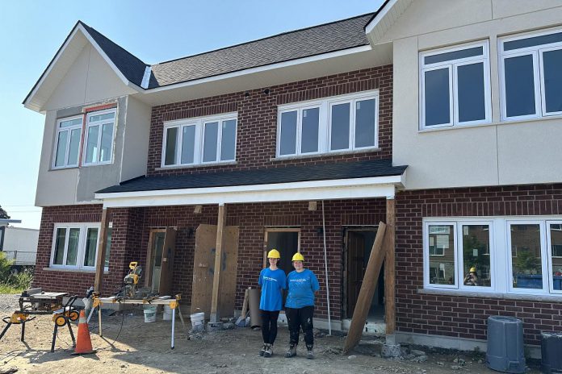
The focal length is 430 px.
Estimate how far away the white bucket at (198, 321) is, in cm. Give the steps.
Edges: (197, 312), (197, 330)
Real size ≈ 39.3 cm
Size in the image = 330 - 312 = 18 px
Distance from the camera = focal length × real size / size in the image = 430 × 39.3 / 18 = 938.8 cm
